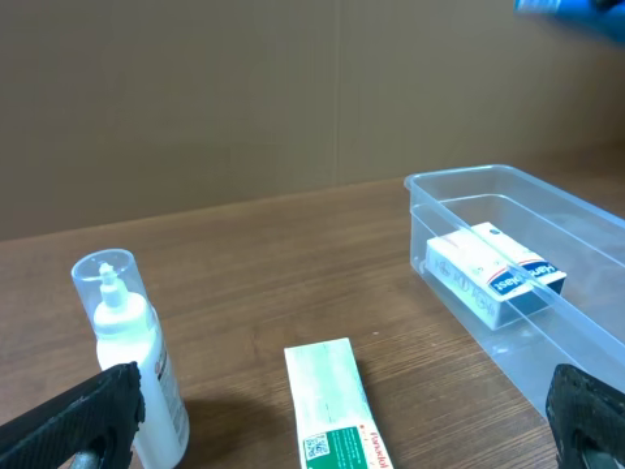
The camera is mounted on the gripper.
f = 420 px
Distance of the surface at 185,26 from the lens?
502 mm
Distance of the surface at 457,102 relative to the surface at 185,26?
416 mm
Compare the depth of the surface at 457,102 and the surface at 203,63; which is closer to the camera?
the surface at 203,63
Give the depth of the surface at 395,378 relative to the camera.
322 mm
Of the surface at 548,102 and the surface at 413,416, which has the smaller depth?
the surface at 413,416
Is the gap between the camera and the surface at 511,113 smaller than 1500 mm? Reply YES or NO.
YES
